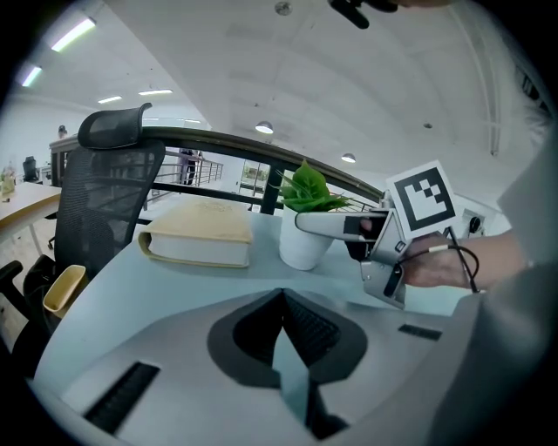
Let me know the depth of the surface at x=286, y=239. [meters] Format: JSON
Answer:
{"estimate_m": 0.208}
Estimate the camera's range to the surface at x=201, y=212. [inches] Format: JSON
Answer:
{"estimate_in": 8.6}
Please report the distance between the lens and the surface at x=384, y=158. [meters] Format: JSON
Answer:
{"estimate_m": 3.498}
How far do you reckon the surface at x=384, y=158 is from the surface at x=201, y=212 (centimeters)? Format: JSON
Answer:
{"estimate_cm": 548.3}
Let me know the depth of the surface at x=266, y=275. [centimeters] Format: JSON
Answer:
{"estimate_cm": 18.3}
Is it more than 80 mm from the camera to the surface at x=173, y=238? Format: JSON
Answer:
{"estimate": true}
